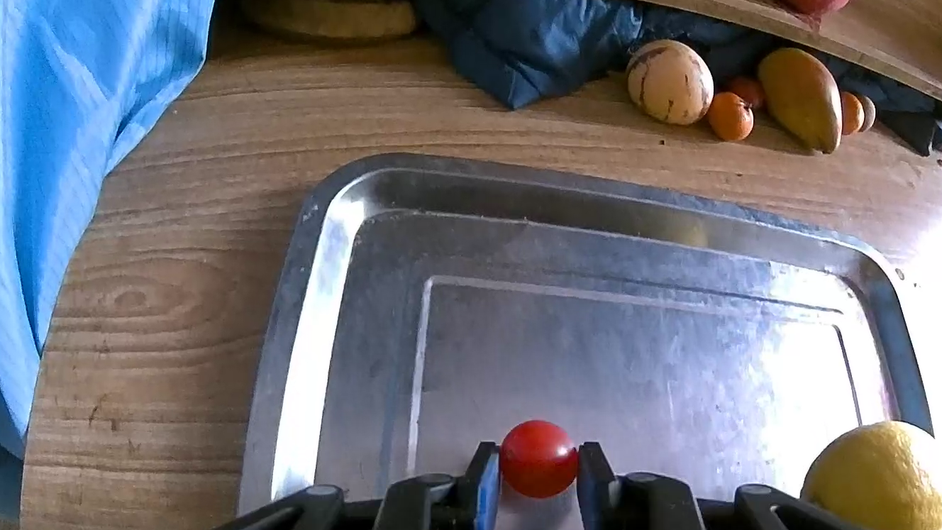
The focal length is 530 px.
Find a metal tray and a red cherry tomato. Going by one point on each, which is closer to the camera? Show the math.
Metal tray: at (448, 302), depth ≈ 20.4 cm
Red cherry tomato: at (539, 456), depth ≈ 15.1 cm
Depths: 15.1 < 20.4
Answer: red cherry tomato
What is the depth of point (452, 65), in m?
0.276
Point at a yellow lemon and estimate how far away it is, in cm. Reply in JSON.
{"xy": [882, 475], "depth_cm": 13.7}
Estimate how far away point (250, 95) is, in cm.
23.9
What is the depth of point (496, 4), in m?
0.249
